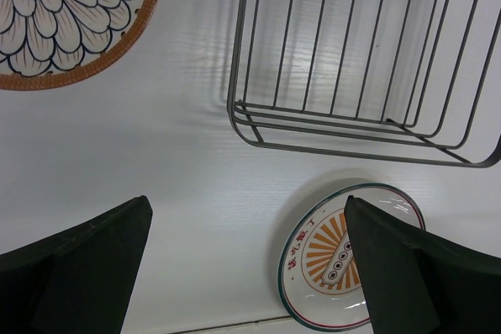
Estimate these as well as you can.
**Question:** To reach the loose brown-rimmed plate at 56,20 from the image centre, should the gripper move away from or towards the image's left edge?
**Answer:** towards

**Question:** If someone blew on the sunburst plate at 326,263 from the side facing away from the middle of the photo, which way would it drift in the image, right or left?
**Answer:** left

